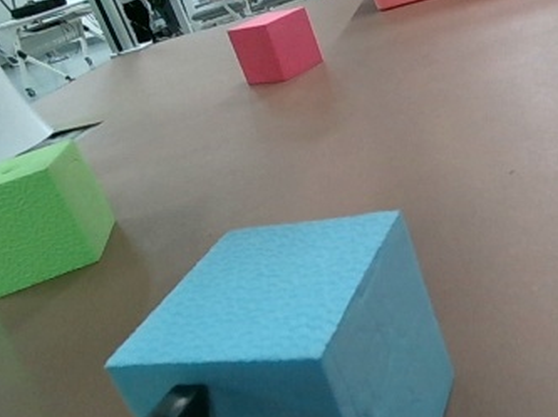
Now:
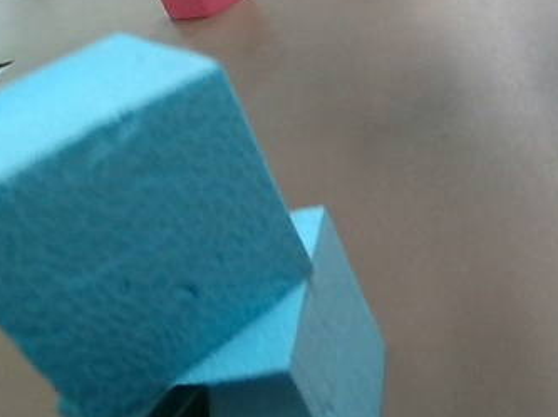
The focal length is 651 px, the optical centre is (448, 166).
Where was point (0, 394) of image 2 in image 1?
[69, 398]
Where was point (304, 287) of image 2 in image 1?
moved
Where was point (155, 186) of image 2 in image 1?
moved
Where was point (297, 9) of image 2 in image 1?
[368, 72]
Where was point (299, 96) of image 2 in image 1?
[369, 142]
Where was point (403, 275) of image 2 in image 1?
[472, 293]
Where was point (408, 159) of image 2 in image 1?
[476, 192]
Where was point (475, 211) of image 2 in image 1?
[545, 236]
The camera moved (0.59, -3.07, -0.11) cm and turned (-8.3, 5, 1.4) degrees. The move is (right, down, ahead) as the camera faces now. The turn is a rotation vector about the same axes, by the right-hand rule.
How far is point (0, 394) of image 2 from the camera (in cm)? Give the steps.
Match in image 1: (69, 398)
Lens distortion: too large to triangulate
Depth by eye ≈ 25.2 cm
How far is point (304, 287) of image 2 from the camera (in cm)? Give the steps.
Match in image 1: it moved, so can't triangulate
Depth by eye ≈ 16.3 cm
